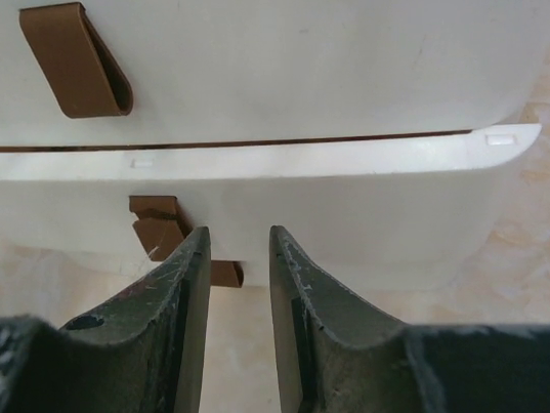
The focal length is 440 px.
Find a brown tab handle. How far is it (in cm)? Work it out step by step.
Location: (87, 80)
Opposite edges: (50, 6), (105, 116)
Span in pixels = √((105 - 50)² + (116 - 6)²) = 123 px
Physical span ≈ 3.8 cm
Depth = focal length · physical span / span in pixels = 440 · 3.8 / 123 = 13.6 cm
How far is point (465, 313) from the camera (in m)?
0.252
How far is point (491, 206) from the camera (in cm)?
16.4
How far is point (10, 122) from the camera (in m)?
0.181
